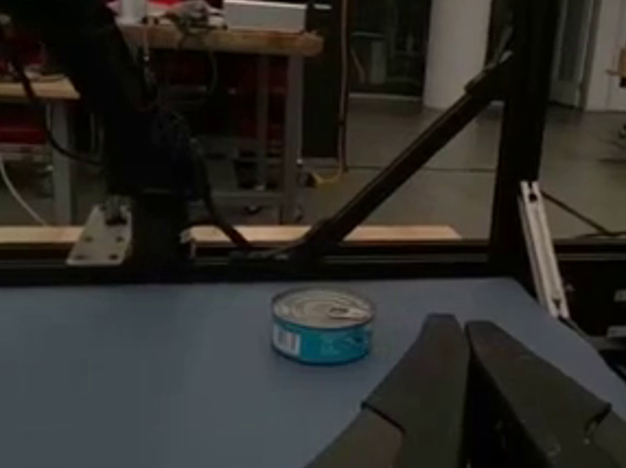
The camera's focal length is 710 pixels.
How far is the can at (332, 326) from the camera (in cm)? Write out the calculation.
Physical size: about 7.8 cm
Opposite edges: (272, 326), (371, 326)
Size in pixels = 371 - 272 = 99 px
Depth = focal length * physical size / size in pixels = 710 * 7.8 / 99 = 55.9 cm
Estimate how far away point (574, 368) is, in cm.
57.9
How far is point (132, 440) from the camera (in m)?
0.44
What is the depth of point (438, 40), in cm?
521.8
